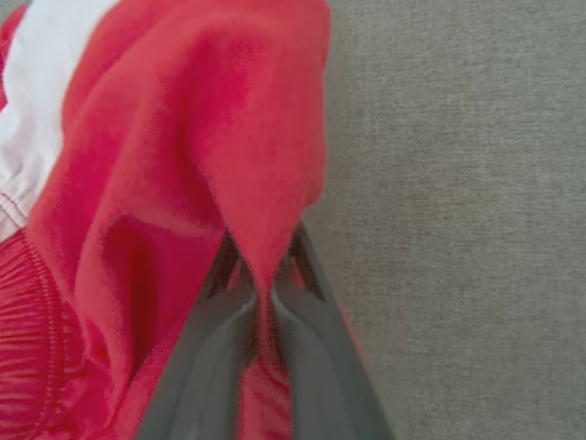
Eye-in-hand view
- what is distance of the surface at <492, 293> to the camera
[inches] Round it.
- ~6 inches
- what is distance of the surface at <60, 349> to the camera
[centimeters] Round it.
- ~13 centimeters
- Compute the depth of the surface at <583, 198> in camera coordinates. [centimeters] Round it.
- ~15 centimeters
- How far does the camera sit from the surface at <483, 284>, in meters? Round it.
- ~0.15 meters
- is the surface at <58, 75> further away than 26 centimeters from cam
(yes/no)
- no
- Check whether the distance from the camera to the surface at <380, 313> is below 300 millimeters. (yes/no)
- yes
